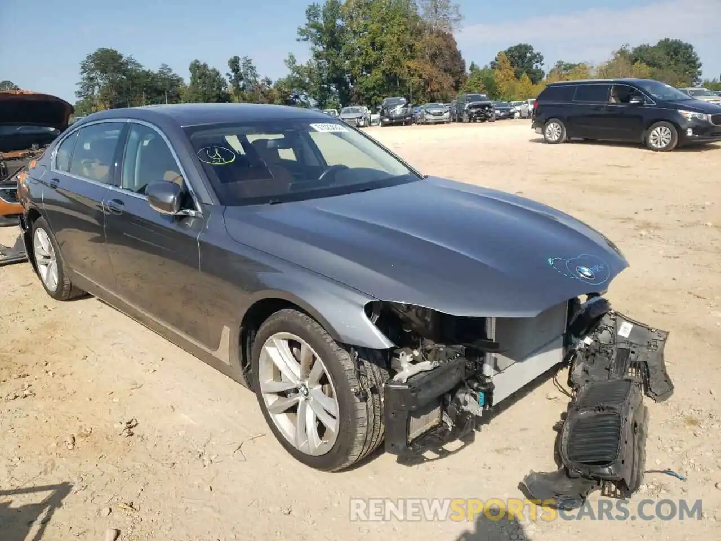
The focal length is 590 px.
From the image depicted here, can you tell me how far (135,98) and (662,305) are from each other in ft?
220

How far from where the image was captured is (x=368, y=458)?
10.2 feet

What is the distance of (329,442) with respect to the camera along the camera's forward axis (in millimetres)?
2881

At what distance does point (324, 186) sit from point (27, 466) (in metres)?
2.25

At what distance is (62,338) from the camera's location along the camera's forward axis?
15.5ft

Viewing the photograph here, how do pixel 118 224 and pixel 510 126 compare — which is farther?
pixel 510 126

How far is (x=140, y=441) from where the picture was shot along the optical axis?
132 inches

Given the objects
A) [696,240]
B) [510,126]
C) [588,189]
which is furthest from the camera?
[510,126]

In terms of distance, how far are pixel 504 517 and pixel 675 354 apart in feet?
6.75

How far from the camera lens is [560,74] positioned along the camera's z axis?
247 feet

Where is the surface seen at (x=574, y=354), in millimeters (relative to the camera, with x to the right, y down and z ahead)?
(1272, 498, 3539)

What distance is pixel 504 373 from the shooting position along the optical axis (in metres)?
2.97

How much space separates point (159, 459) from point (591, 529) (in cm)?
216

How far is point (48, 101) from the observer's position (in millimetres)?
8109

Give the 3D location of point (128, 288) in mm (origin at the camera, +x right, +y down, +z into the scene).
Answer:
(-1607, 127, 4125)

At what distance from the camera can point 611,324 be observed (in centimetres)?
358

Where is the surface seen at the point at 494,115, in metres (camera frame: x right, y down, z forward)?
(9.11, -10.49, 40.34)

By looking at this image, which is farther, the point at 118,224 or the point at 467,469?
the point at 118,224

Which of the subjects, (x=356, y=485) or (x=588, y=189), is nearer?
(x=356, y=485)

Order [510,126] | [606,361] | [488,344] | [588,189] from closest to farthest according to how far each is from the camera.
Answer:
[488,344] → [606,361] → [588,189] → [510,126]

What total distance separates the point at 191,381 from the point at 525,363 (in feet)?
7.17

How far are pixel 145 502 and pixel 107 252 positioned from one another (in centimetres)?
200

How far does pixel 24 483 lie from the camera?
3000 millimetres
